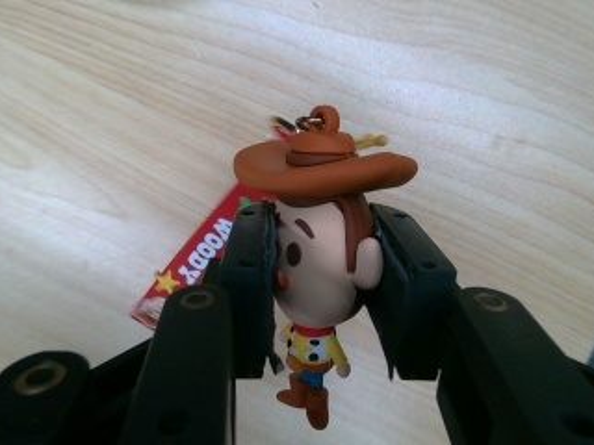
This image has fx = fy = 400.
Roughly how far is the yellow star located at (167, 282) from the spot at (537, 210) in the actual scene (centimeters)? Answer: 17.5
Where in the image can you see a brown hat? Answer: (322, 175)
